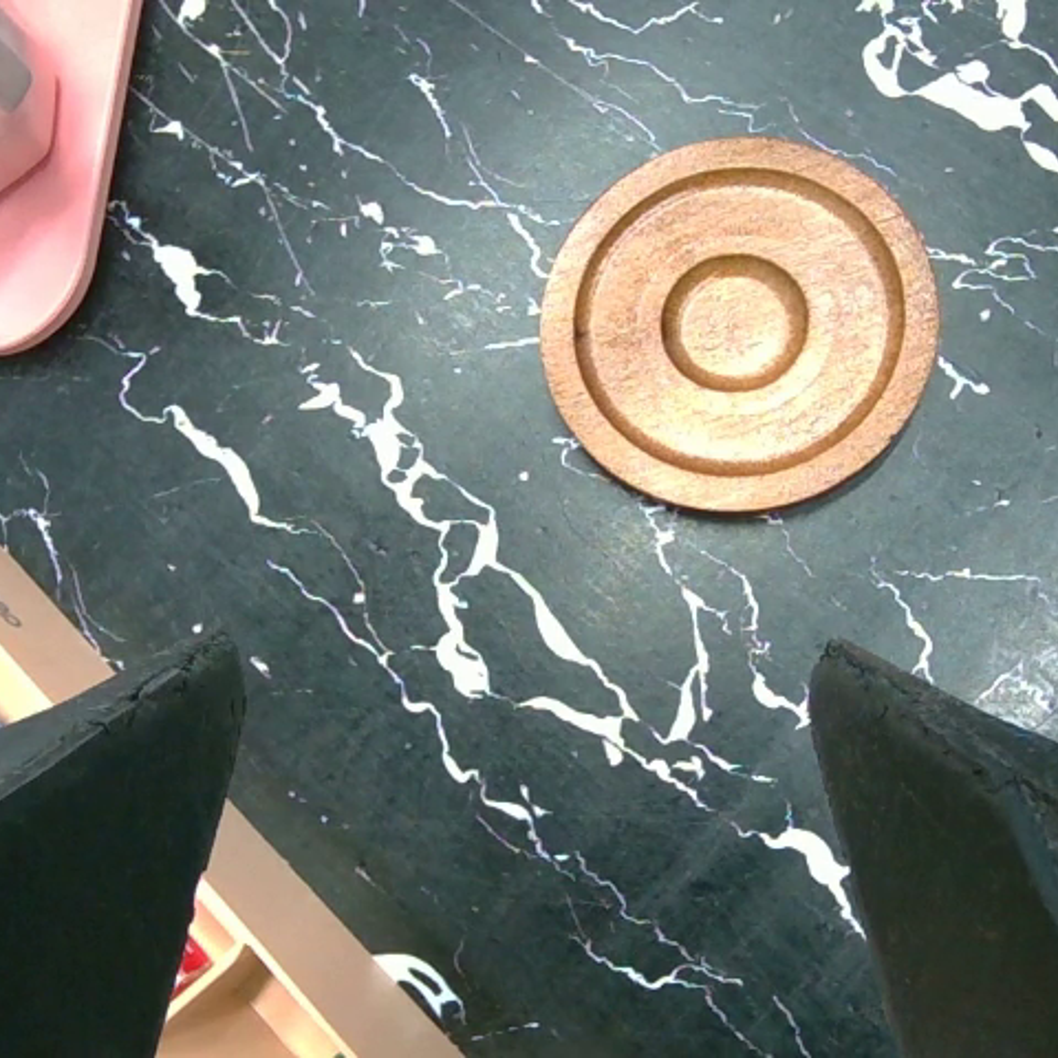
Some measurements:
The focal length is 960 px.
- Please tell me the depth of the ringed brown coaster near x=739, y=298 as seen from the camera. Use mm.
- About 271 millimeters
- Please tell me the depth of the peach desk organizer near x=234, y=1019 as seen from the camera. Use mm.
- About 251 millimeters
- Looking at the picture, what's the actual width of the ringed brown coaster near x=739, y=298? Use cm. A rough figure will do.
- About 11 centimeters
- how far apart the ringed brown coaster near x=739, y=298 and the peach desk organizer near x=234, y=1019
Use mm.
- About 240 millimeters
